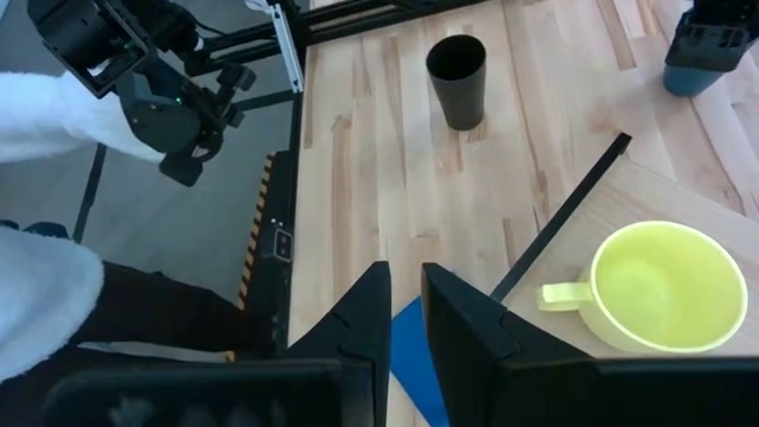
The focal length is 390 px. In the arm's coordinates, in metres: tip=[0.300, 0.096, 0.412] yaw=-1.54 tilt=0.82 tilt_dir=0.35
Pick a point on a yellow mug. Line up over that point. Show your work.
Yellow mug: pixel (657, 297)
Where the gripper would land: (493, 356)
Offset right in the image ≈ 0.141 m
Offset up in the image ≈ 0.035 m
Image right, in the arm's axes = (cos(yaw), sin(yaw)) = (cos(-1.54), sin(-1.54)) = (0.031, -1.000)
Image up, in the arm's axes = (-sin(yaw), cos(yaw)) = (1.000, 0.031)
Move = offset right × image right + offset up × image up = 0.141 × (0.031, -1.000) + 0.035 × (1.000, 0.031) = (0.039, -0.140) m
Goal = tip + move = (0.300, 0.096) + (0.039, -0.140) = (0.339, -0.044) m
Length of the move = √(0.039² + (-0.140)²) = 0.145 m
Lined up already (within 0.02 m)? 0.145 ≥ 0.02, so no
